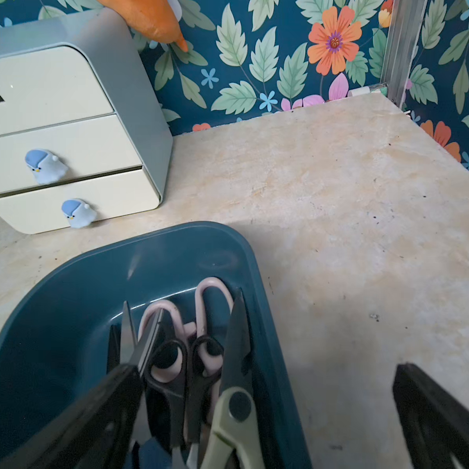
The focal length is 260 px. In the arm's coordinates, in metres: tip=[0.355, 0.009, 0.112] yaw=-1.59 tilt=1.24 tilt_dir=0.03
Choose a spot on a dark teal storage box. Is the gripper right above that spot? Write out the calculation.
Dark teal storage box: pixel (46, 360)
Going straight down, the gripper lands at: (273, 407)
Offset right in the picture ≈ -0.157 m
Offset up in the picture ≈ 0.034 m
Picture right, in the arm's axes = (cos(yaw), sin(yaw)) = (cos(-1.59), sin(-1.59)) = (-0.019, -1.000)
Picture up, in the arm's axes = (-sin(yaw), cos(yaw)) = (1.000, -0.019)
Move = offset right * picture right + offset up * picture up = -0.157 * (-0.019, -1.000) + 0.034 * (1.000, -0.019) = (0.037, 0.156) m
Target = tip + move = (0.355, 0.009) + (0.037, 0.156) = (0.392, 0.165) m
Distance to move = sqrt(0.037^2 + 0.156^2) = 0.160 m
Lined up (within 0.02 m)? 0.160 >= 0.02, so no
